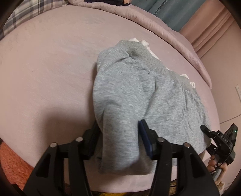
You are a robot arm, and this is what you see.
For the rolled pink quilt at (150,22) versus the grey fleecy garment at (135,93), closer to the camera is the grey fleecy garment.
In this photo, of point (169,148) and point (83,114), the one closer to the camera is point (169,148).
The range from the camera to point (161,130) is 13.8 cm.
From the camera's viewpoint, the closer of point (131,133) and the pink bed sheet at (45,67) is point (131,133).
The range from the camera to point (72,139) is 9.6 cm.
